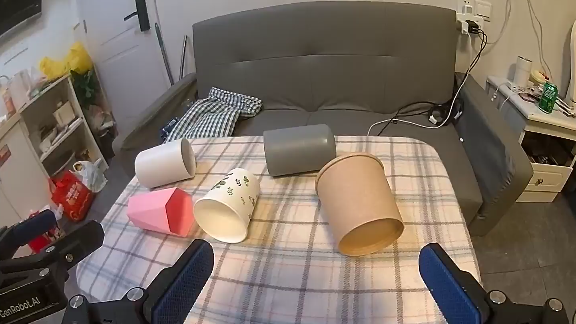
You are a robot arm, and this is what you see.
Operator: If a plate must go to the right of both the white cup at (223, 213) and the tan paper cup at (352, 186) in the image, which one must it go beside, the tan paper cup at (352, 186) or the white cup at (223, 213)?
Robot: the tan paper cup
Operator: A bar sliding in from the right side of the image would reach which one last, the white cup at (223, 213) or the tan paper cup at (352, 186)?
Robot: the white cup
